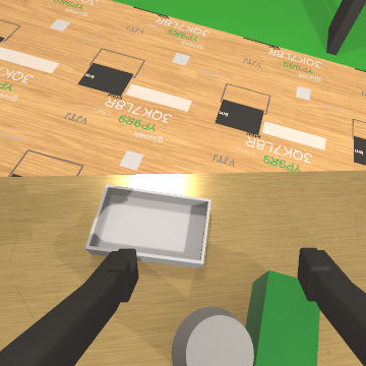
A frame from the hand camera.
The tray at (151, 226) is located 15 cm from the end effector's fingertips.
The hand-frame displacement from the fingertips to the block at (282, 322) is 4 cm right, 7 cm down and 4 cm forward.
